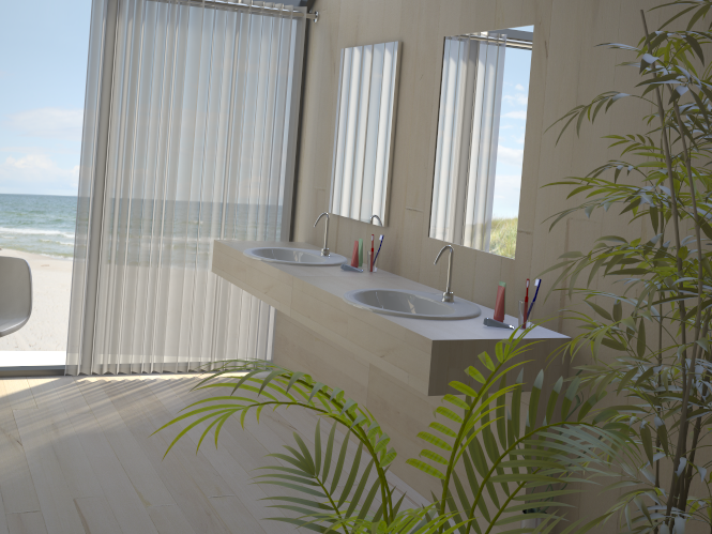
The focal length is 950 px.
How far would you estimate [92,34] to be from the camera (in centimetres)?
480

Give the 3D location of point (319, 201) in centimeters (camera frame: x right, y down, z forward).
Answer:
(-20, -36, 519)

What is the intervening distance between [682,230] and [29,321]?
44.5 ft

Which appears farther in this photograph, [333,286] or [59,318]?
[59,318]

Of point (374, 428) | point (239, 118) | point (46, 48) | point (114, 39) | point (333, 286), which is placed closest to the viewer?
point (374, 428)

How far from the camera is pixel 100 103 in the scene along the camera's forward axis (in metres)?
4.90

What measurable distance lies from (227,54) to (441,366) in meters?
2.75

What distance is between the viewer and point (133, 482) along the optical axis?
12.3ft

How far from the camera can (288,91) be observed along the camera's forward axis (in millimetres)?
5312

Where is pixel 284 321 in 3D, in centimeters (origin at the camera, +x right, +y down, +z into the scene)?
(-39, 30, 527)

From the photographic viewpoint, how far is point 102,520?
3370 mm

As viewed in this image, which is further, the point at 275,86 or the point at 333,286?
the point at 275,86

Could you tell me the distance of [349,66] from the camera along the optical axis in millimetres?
4805

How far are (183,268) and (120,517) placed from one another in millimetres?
1958

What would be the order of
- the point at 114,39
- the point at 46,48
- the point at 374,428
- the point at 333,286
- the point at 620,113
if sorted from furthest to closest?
the point at 46,48 > the point at 114,39 > the point at 333,286 > the point at 620,113 > the point at 374,428

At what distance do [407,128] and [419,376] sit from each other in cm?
155

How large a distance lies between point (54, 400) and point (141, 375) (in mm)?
667

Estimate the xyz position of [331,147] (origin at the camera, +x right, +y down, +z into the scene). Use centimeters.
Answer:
(-13, -64, 506)

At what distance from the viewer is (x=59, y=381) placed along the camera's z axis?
500cm

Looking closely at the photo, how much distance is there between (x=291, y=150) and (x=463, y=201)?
1730 mm

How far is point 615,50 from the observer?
3006mm

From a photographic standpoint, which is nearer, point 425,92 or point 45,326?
point 425,92

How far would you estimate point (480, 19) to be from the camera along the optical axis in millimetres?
3728
